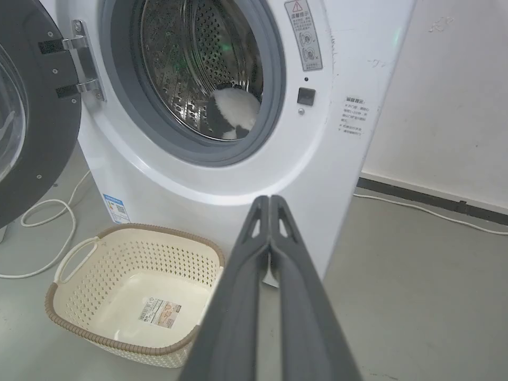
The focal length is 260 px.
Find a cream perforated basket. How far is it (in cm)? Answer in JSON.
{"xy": [131, 299], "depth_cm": 59.9}
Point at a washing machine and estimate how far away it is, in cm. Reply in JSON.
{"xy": [108, 72], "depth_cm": 46.1}
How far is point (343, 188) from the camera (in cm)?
38.6
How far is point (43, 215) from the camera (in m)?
0.81
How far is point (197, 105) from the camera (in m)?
0.67
